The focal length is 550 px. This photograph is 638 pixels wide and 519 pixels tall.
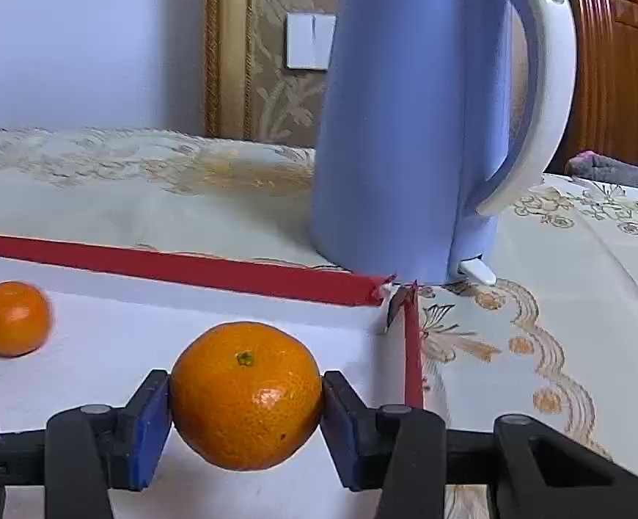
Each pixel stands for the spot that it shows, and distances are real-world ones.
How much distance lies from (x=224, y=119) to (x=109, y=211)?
1.521 ft

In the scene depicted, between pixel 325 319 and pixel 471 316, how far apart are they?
10.4cm

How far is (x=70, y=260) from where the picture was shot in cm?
32.6

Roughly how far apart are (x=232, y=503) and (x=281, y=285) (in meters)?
0.139

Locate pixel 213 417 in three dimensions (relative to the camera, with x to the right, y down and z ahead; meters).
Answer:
(-0.024, 0.037, 0.123)

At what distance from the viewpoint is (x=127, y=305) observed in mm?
323

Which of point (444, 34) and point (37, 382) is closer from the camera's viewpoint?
point (37, 382)

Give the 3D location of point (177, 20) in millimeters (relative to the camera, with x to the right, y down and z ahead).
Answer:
(-240, -424, 880)

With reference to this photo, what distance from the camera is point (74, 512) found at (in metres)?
0.060

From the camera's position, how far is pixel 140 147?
1.980 feet

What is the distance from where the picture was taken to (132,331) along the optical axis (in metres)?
0.303

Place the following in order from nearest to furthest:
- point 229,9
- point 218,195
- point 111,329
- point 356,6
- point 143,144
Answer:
1. point 111,329
2. point 356,6
3. point 218,195
4. point 143,144
5. point 229,9

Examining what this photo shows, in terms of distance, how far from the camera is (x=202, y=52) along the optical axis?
91.4 centimetres

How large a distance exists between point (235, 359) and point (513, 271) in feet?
1.088

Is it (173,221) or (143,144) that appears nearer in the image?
(173,221)

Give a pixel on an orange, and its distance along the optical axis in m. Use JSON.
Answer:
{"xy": [246, 395], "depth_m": 0.124}

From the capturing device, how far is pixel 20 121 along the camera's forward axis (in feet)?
2.963

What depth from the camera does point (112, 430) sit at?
95 mm
